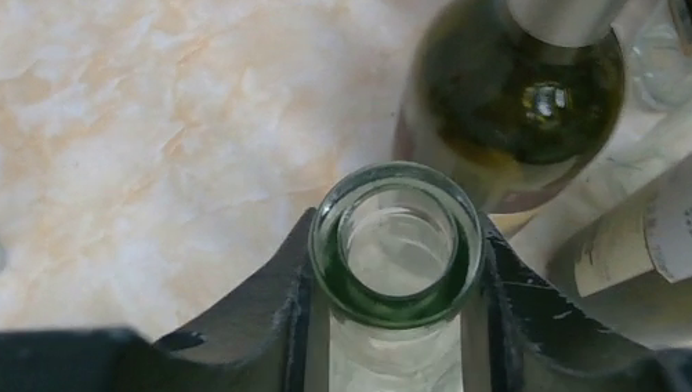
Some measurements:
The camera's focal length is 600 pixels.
Question: What is the depth value of the point at x=301, y=100? Roughly is fine.
Answer: 40 cm.

Question: what depth is the point at x=415, y=87 at
Roughly is fine.
Answer: 20 cm.

Question: Okay, the point at x=439, y=308 versus the point at x=254, y=147: which one's closer to the camera?
Answer: The point at x=439, y=308.

Question: How far is the point at x=439, y=308 away from the point at x=301, y=100? Roughly is fine.
Answer: 30 cm.

Question: In this picture, how far from the camera is the point at x=376, y=108? Roughly is fine.
Answer: 39 cm.

Question: How much distance separates the camera from the point at x=305, y=127? Roughly is fine.
Answer: 39 cm.

Question: depth from camera for the point at x=18, y=100
Roughly is fine.
Answer: 39 cm.

